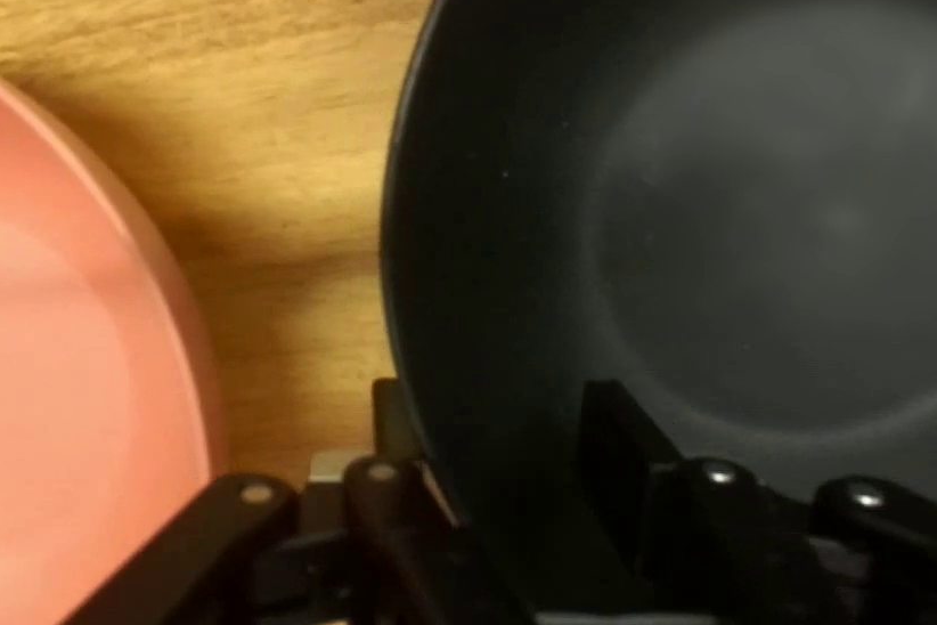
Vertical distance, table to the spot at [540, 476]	30 millimetres
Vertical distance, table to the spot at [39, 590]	16 millimetres
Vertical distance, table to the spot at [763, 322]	0 millimetres
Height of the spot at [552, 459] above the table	25 millimetres
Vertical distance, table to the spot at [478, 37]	43 millimetres
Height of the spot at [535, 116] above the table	20 millimetres
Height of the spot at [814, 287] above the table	0 millimetres
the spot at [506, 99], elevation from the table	28 millimetres
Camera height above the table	190 millimetres
